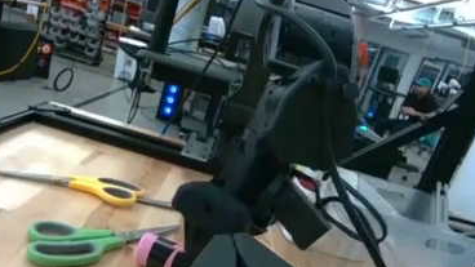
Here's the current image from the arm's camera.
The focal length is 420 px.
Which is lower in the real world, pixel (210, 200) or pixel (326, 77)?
Pixel (210, 200)

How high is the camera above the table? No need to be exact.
9 inches

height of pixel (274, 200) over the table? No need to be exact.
4 inches

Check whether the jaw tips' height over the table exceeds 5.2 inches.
Yes

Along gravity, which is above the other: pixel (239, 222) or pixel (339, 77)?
Pixel (339, 77)

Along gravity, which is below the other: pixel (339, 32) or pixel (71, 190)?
Pixel (71, 190)

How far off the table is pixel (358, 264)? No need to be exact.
0 inches

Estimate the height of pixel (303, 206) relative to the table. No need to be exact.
5 inches

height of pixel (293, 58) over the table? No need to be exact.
9 inches

